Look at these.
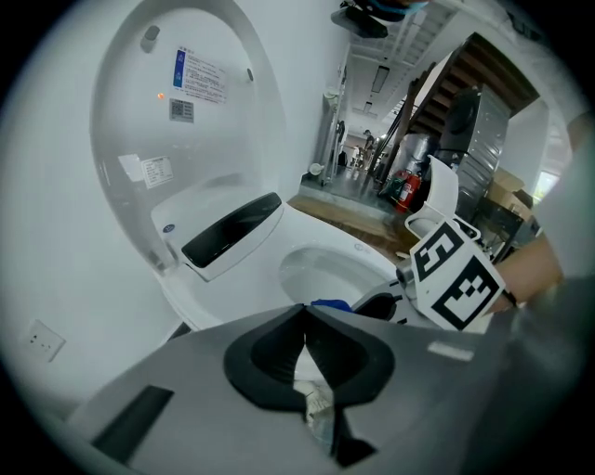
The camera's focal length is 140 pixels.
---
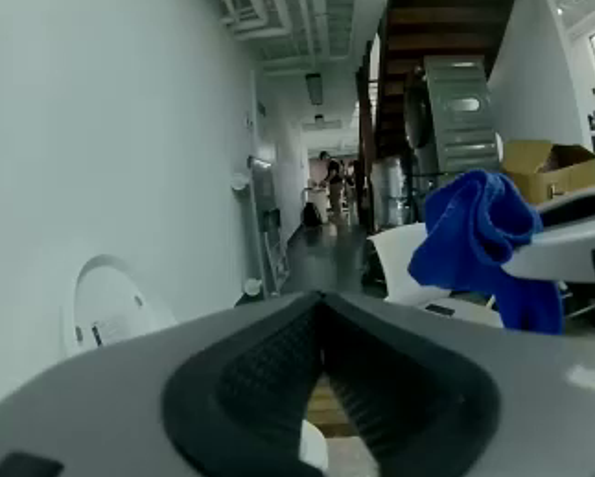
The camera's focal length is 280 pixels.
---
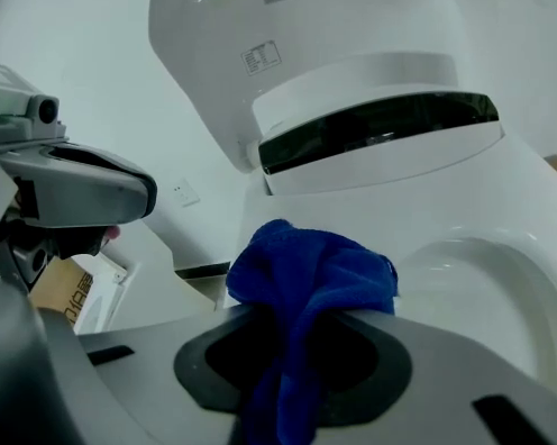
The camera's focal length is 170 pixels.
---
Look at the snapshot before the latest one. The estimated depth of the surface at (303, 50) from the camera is 2.614 m.
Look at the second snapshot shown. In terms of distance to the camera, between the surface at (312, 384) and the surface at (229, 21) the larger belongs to the surface at (229, 21).
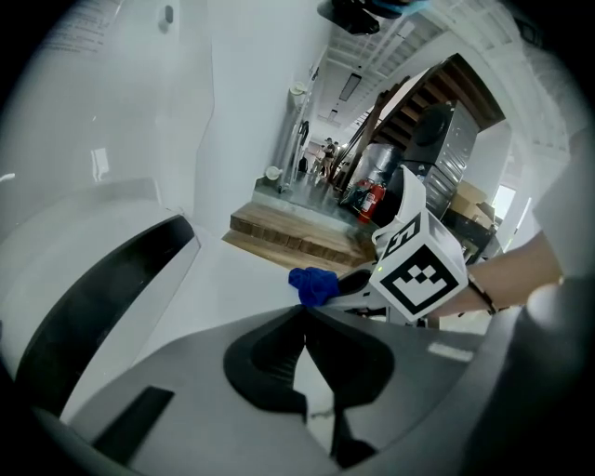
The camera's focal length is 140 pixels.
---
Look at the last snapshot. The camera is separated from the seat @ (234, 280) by 0.207 m.
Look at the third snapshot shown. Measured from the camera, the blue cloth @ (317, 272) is 0.100 m away.
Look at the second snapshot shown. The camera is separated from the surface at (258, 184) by 2.075 m.
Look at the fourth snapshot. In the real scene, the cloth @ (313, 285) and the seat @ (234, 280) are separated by 0.126 m, point to point.
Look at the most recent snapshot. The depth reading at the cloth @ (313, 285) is 0.206 m.
